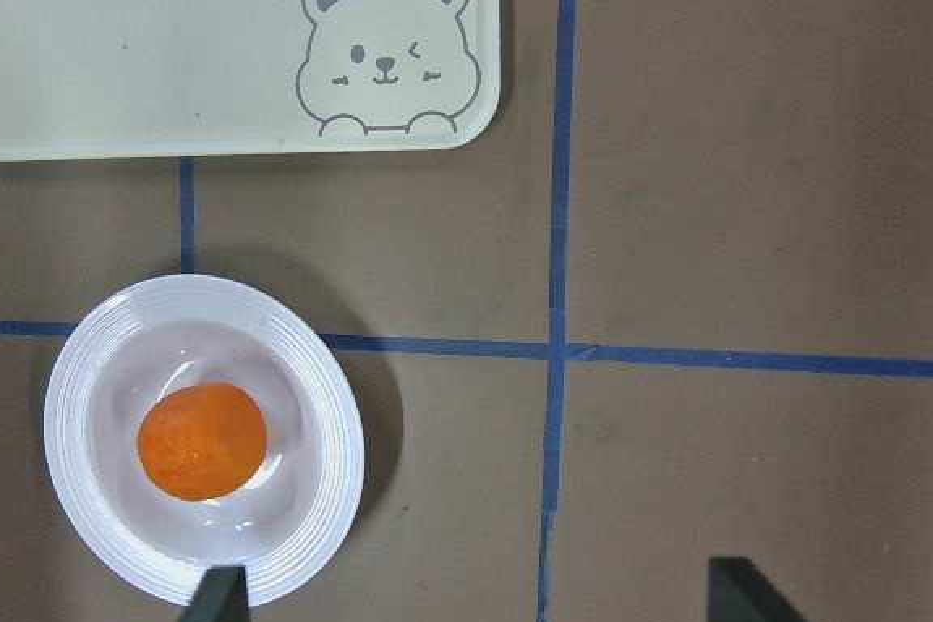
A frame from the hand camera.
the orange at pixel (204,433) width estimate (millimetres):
75
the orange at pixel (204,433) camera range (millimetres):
444
